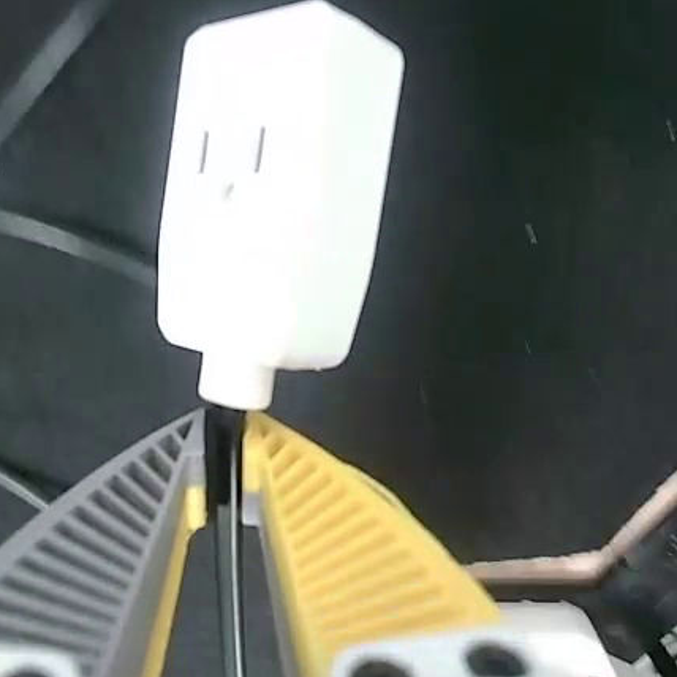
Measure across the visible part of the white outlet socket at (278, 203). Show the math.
Actual span ≈ 3.7 cm
Edges: (165, 187), (380, 219)
Span in the image = √((380 − 165)² + (219 − 187)²) = 217 px
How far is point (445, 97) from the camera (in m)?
0.191
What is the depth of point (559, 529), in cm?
24.9
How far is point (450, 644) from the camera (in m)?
0.073
